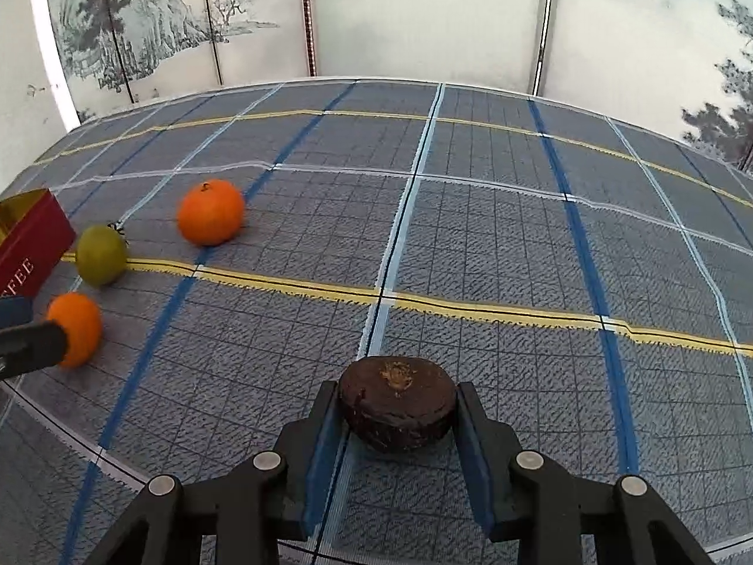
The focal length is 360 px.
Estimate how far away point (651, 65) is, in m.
0.446
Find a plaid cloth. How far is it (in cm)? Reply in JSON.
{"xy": [517, 231], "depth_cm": 19.2}
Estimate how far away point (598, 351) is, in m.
0.141
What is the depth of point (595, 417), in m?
0.121
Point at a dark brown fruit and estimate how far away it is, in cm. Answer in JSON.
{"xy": [397, 402], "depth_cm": 10.2}
